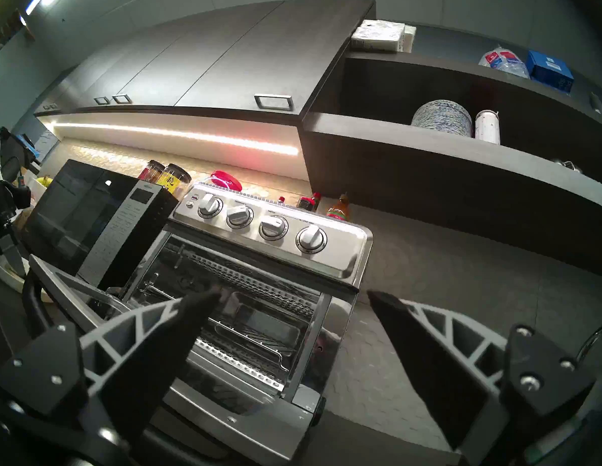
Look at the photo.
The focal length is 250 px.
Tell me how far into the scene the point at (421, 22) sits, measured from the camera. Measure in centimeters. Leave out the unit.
138.4
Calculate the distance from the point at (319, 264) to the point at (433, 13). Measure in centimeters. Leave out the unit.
194.1
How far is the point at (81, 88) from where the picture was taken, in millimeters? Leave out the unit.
1137
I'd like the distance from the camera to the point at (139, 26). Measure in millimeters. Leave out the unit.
2105
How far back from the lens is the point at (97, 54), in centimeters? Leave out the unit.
145.4
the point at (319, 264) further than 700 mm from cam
no
